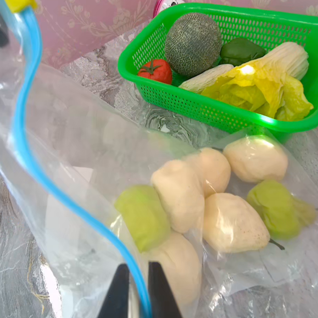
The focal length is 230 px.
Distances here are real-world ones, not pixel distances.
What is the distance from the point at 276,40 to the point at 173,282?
47.9 centimetres

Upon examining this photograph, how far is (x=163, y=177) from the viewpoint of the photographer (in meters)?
0.302

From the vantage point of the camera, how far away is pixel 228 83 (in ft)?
1.319

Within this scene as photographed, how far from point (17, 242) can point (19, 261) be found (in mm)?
31

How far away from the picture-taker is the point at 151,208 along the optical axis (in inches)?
10.71

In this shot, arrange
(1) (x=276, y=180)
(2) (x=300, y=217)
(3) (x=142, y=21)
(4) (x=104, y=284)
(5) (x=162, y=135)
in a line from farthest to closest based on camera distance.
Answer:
(3) (x=142, y=21), (5) (x=162, y=135), (1) (x=276, y=180), (2) (x=300, y=217), (4) (x=104, y=284)

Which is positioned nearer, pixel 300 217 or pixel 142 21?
pixel 300 217

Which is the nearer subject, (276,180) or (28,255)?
(276,180)

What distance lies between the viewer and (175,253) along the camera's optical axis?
277 mm

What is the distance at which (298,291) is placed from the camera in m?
0.327

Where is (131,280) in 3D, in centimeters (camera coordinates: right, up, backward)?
(-1.1, -4.3, -9.2)

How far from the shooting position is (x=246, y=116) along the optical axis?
35.8 centimetres

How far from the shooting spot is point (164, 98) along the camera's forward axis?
0.462m

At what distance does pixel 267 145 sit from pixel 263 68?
12.2 centimetres

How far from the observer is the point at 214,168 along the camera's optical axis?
1.165 feet

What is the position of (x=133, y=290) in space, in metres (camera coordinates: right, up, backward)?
(-0.010, -0.045, -0.088)

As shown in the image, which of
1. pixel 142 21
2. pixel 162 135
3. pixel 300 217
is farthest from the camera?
pixel 142 21

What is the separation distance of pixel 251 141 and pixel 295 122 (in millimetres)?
60

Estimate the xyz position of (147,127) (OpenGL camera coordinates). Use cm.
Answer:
(-2.6, 6.2, -49.5)

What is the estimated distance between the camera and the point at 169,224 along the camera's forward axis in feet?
0.963

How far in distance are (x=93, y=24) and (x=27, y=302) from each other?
0.690 m

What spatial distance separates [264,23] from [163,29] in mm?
216

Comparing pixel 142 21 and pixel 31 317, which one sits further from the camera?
pixel 142 21
